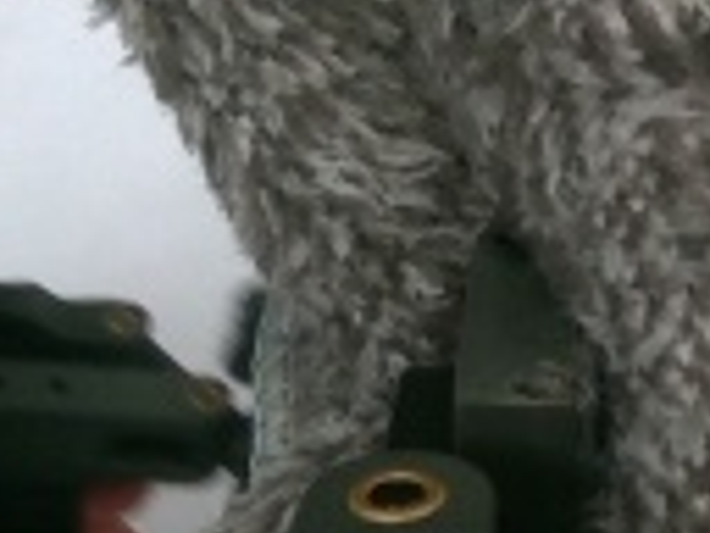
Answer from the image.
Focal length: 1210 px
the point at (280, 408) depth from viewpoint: 10.8 centimeters
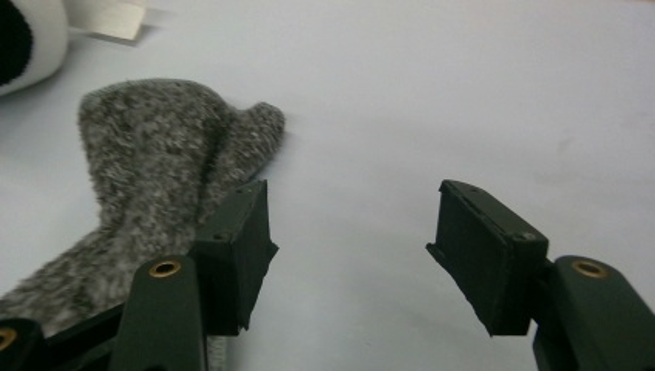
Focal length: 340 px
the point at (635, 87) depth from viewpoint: 18.0 centimeters
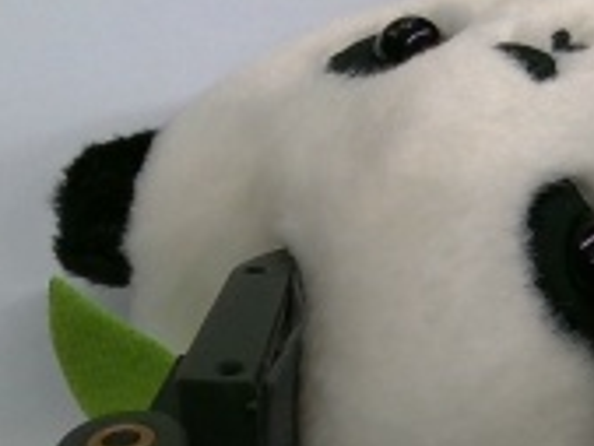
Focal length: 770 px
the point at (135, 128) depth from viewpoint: 20.4 centimeters
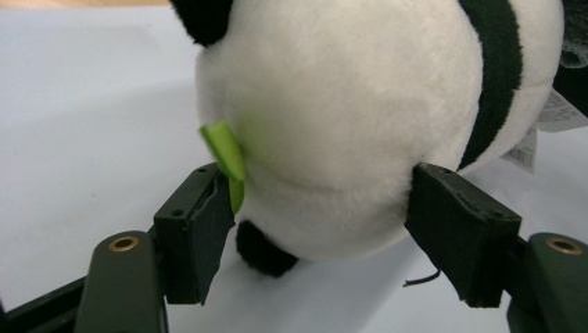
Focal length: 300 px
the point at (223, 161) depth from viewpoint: 8.5 centimeters
